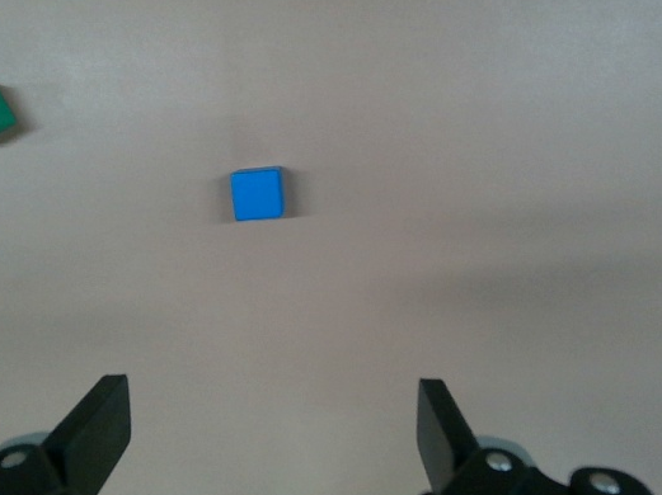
Any idea how wide the blue block located at (256, 187) is?
The width across the blue block located at (256, 187) works out to 5.0 cm.
What depth would a depth sensor at the camera report for the blue block located at (256, 187)?
In camera coordinates, the blue block located at (256, 187) has a depth of 49.8 cm.
